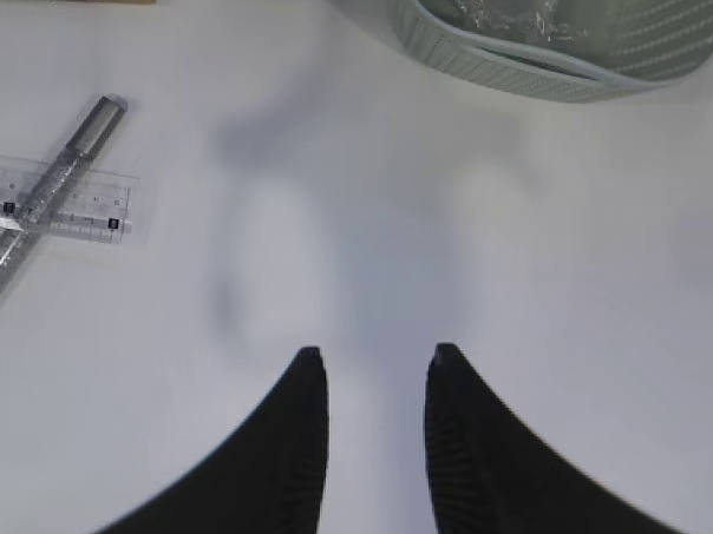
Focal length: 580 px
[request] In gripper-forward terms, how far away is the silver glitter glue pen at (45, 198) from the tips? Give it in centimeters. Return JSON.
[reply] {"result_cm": 18.0}
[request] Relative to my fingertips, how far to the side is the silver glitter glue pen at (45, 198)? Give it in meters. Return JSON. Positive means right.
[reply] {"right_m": -0.162}
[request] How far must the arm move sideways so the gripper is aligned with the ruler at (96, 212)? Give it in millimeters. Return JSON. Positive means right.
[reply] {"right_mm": -141}
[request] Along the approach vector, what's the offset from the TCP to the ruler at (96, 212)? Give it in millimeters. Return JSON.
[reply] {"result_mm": 185}
